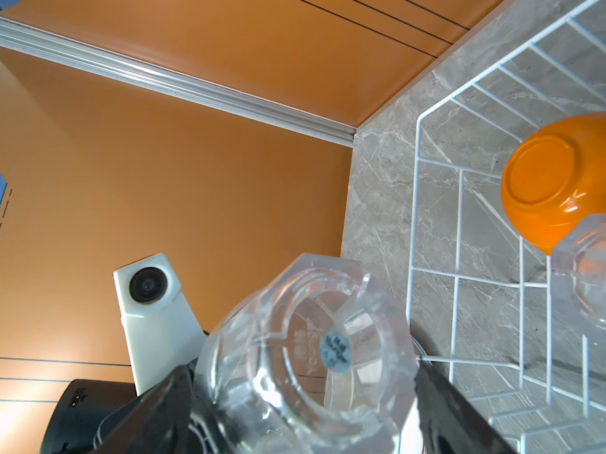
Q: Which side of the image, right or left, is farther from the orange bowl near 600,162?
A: left
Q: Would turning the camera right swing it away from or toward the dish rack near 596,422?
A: toward
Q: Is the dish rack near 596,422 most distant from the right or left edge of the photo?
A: left
